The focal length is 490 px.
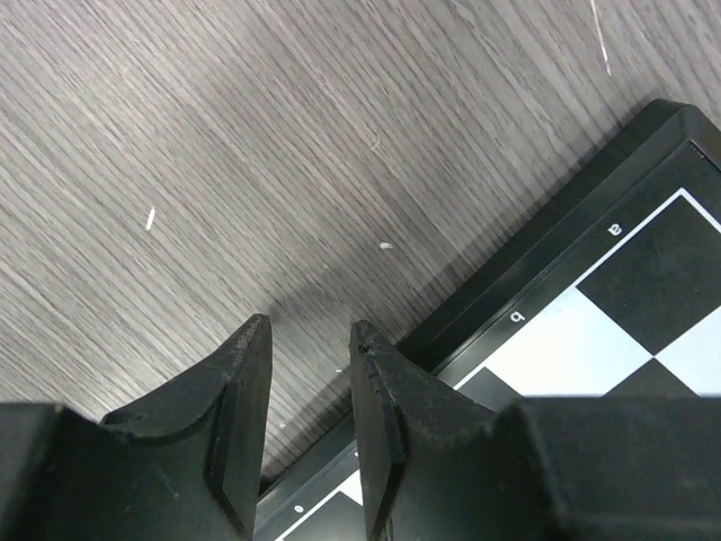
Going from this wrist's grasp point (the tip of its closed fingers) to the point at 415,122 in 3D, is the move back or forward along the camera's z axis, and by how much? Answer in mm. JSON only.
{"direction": "back", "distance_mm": 18}

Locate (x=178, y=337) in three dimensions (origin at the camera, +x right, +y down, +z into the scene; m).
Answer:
(-0.060, 0.022, 0.155)

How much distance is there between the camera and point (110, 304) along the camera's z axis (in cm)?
15.0

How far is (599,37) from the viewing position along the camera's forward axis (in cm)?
12.3

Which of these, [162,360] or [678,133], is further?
[162,360]

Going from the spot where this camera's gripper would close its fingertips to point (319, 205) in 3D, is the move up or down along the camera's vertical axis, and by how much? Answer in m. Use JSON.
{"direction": "up", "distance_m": 0.037}

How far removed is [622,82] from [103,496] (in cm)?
14.0

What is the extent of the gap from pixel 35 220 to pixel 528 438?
0.507 ft

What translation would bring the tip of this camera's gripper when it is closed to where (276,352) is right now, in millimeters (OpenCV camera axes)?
(-12, 8, 8)

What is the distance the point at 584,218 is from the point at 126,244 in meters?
0.130

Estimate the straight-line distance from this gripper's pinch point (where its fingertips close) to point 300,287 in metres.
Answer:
0.014

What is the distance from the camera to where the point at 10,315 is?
0.151m

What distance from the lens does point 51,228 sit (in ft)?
0.460

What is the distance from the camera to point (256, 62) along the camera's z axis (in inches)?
4.89

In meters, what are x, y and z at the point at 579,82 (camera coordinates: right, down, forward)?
(0.055, -0.047, 0.127)

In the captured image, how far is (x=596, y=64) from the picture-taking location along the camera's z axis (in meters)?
0.126

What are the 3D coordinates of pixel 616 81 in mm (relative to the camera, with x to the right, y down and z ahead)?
(64, -47, 127)

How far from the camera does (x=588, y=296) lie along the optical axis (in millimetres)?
144

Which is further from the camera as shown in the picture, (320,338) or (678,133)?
(320,338)

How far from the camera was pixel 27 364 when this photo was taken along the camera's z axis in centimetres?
15.8

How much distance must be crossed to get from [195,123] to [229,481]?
0.309 ft

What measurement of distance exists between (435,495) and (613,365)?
120 mm

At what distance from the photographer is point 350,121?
0.426ft
